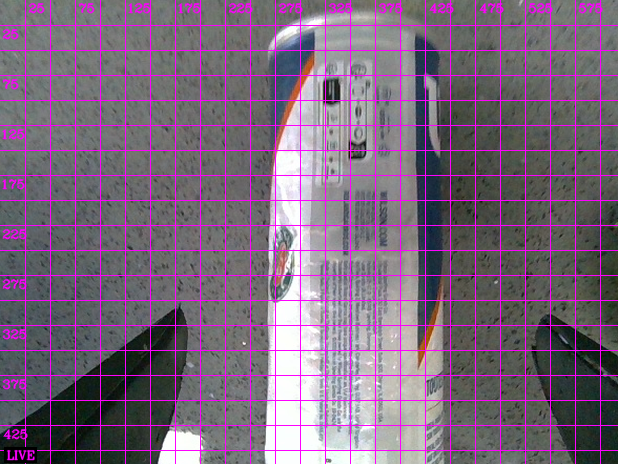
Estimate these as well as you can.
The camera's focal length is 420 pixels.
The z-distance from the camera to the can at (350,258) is 150 millimeters.
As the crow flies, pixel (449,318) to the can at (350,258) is 85 millimeters.
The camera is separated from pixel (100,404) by 69 millimeters.
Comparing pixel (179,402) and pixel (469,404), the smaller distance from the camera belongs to pixel (469,404).
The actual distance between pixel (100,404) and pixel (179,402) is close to 183 millimeters.
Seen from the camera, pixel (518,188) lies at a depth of 202 millimeters.
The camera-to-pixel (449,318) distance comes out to 206 millimeters.
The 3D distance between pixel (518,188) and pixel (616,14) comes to 97 millimeters.
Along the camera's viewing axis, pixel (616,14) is 198 millimeters out.
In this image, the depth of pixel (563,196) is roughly 197 millimeters.
